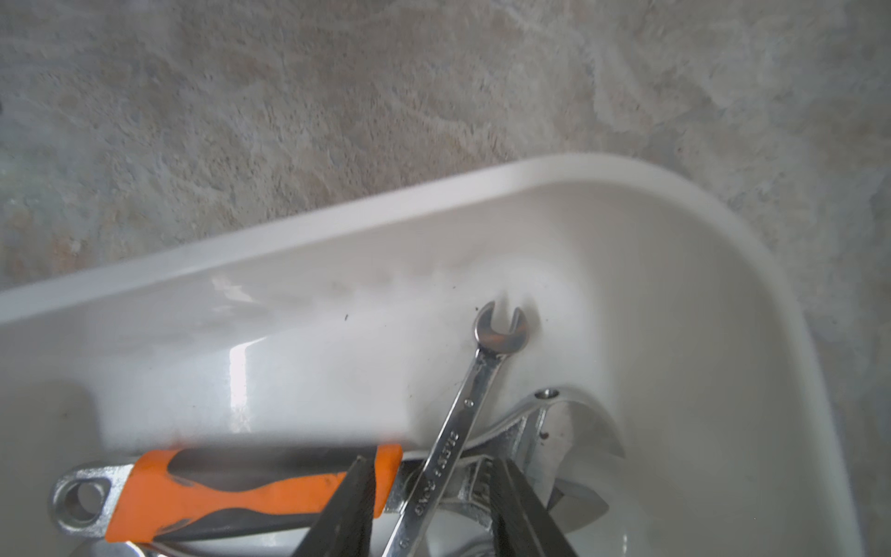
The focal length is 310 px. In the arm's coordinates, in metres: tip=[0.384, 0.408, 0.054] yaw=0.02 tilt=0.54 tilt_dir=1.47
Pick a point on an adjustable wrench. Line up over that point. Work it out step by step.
Adjustable wrench: pixel (251, 496)
Spot straight below the gripper: (433, 434)
Gap right in the image ≈ -0.061 m
Gap up in the image ≈ -0.014 m
Image right, in the arm's axes = (cos(yaw), sin(yaw)) = (cos(0.02), sin(0.02)) = (1.000, 0.020)
Image up, in the arm's axes = (-sin(yaw), cos(yaw)) = (-0.020, 1.000)
Move = gap right · image right + gap up · image up = -0.061 · (1.000, 0.020) + (-0.014) · (-0.020, 1.000) = (-0.061, -0.015) m
Goal = tip + move = (0.384, 0.408) + (-0.061, -0.015) = (0.323, 0.393) m
Distance to move = √((-0.061)² + (-0.015)²) = 0.063 m
Already lined up (within 0.02 m)? 0.063 ≥ 0.02, so no
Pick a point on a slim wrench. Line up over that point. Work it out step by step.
Slim wrench: pixel (462, 410)
Spot straight below the gripper: (433, 434)
Gap right in the image ≈ 0.011 m
Gap up in the image ≈ 0.009 m
Image right, in the arm's axes = (cos(yaw), sin(yaw)) = (cos(0.02), sin(0.02)) = (1.000, 0.020)
Image up, in the arm's axes = (-sin(yaw), cos(yaw)) = (-0.020, 1.000)
Move = gap right · image right + gap up · image up = 0.011 · (1.000, 0.020) + 0.009 · (-0.020, 1.000) = (0.011, 0.009) m
Goal = tip + move = (0.384, 0.408) + (0.011, 0.009) = (0.395, 0.417) m
Distance to move = √(0.011² + 0.009²) = 0.014 m
Already lined up (within 0.02 m)? 0.014 < 0.02, so yes
